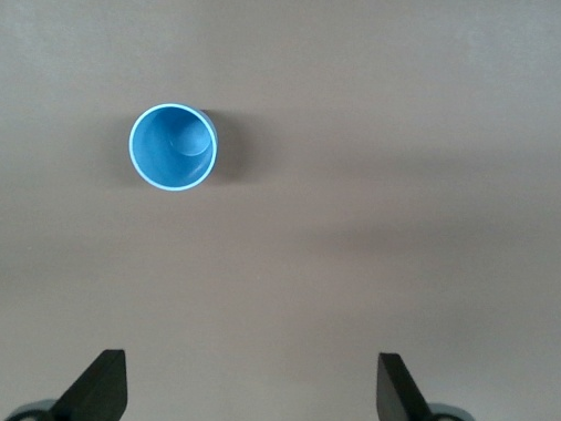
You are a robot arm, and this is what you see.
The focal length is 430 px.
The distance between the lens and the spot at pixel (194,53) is 18.0 inches.
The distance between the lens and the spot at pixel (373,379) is 22.9 inches.
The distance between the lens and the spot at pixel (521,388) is 23.6 inches.
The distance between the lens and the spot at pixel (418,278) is 21.5 inches.
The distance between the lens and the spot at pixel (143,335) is 21.6 inches.
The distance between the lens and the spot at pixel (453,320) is 22.2 inches.
